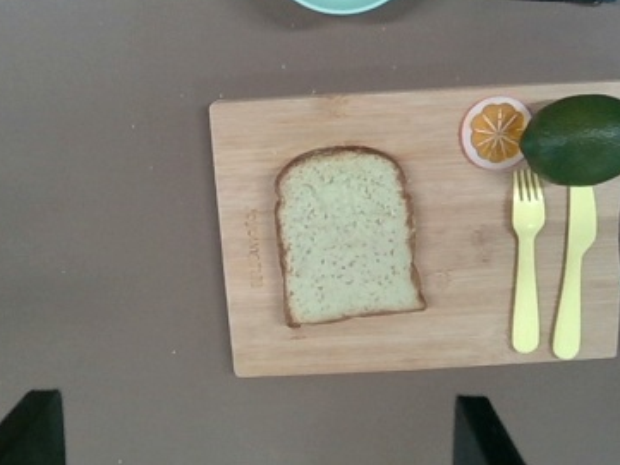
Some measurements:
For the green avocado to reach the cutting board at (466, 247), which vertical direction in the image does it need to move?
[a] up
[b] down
b
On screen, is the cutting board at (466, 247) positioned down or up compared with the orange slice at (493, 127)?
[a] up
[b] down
b
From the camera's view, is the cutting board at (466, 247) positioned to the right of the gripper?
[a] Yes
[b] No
a
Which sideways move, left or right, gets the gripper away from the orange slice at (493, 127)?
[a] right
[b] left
b
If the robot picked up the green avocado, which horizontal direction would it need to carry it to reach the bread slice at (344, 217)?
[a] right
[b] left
b
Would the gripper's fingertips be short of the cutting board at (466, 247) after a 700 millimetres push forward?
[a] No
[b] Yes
a
